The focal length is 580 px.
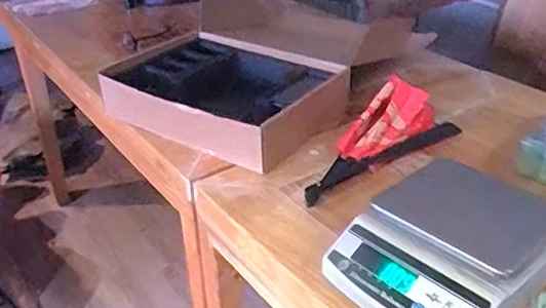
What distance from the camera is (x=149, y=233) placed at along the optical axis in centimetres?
200.0

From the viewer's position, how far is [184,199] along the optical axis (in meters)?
0.93

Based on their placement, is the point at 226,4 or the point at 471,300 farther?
the point at 226,4

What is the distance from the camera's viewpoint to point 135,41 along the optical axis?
4.326 feet

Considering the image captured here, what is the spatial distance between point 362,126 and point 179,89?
0.38 meters

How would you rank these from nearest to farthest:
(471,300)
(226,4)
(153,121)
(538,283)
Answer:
(471,300)
(538,283)
(153,121)
(226,4)

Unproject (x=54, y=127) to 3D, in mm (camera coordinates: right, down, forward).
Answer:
(-809, -97, 2134)

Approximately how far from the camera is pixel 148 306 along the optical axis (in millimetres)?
1651

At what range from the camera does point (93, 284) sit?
1734mm

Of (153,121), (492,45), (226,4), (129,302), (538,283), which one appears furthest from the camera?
(492,45)

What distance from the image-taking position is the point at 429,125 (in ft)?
3.17

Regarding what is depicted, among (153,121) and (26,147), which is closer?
(153,121)

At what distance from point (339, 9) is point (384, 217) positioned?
220.4 centimetres

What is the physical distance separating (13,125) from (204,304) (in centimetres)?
146.2

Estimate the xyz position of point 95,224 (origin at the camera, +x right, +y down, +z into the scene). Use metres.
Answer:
(-0.624, 0.248, 2.028)

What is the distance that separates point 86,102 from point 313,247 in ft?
1.99

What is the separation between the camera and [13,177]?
2.05 m

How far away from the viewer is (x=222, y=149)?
922 mm

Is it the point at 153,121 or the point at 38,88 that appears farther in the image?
the point at 38,88

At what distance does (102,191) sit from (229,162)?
133.0 centimetres

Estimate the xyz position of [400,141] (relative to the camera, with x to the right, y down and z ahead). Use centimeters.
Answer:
(20.2, -2.0, 91.1)

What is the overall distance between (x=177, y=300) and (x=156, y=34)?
74.8cm

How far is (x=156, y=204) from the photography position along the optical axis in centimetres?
208.0
